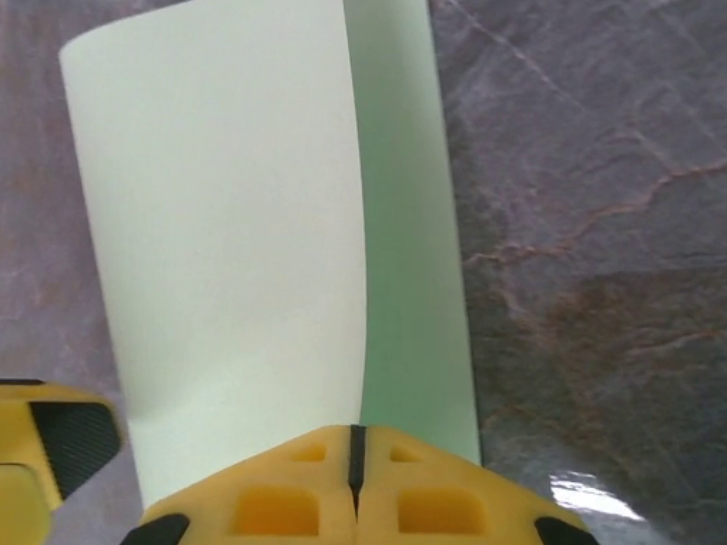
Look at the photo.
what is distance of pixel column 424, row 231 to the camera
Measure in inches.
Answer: The depth is 4.1 in.
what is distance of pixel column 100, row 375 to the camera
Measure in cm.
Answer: Somewhere near 23.7 cm.
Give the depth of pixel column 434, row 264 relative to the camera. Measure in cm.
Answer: About 10.5 cm from the camera.
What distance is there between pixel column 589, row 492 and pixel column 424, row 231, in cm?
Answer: approx 5.2 cm
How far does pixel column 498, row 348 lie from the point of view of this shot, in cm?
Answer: 9.9 cm or so.
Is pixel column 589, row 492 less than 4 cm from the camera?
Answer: no
